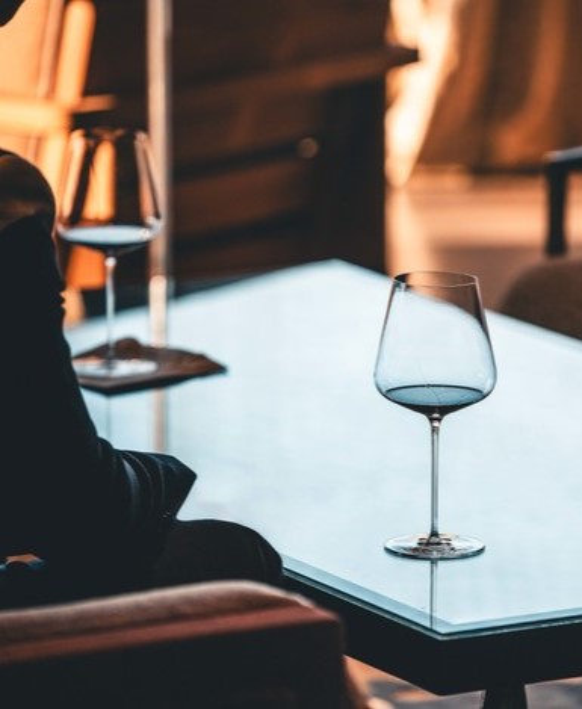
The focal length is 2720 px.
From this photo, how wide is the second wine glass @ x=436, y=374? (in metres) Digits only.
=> 0.10
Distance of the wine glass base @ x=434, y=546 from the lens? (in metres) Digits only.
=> 2.23
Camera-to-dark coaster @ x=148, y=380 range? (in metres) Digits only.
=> 2.81
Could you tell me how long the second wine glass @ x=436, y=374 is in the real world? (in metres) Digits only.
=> 0.23
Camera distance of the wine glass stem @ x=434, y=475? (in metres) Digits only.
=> 2.24
